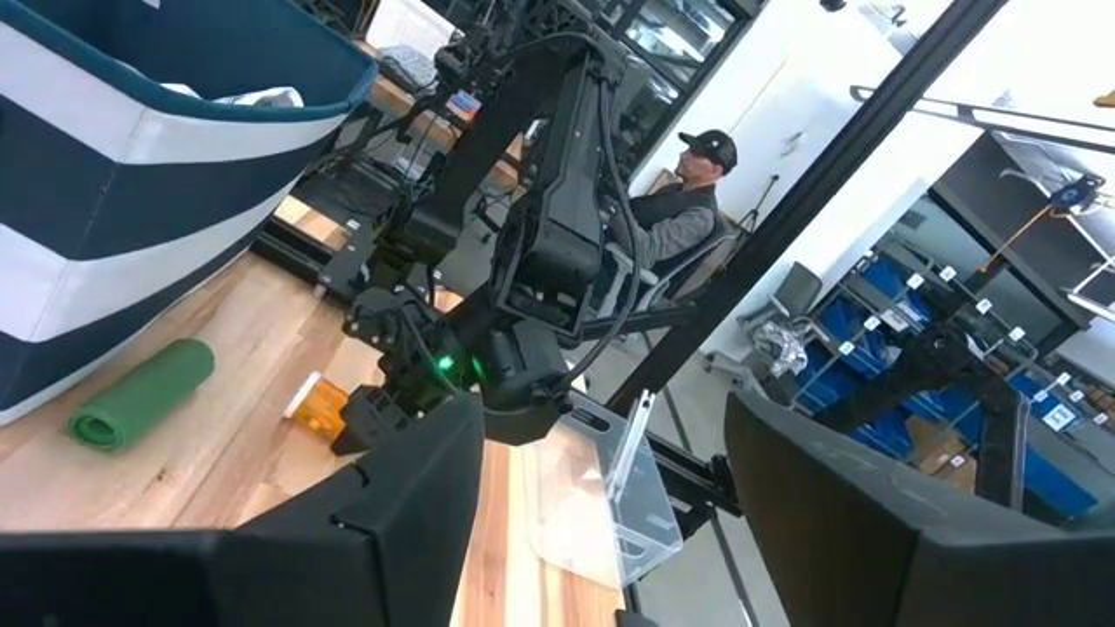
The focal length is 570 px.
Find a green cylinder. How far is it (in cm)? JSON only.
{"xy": [136, 401], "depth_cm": 38.5}
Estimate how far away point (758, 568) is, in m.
2.636
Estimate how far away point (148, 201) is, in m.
0.289
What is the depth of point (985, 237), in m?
4.503
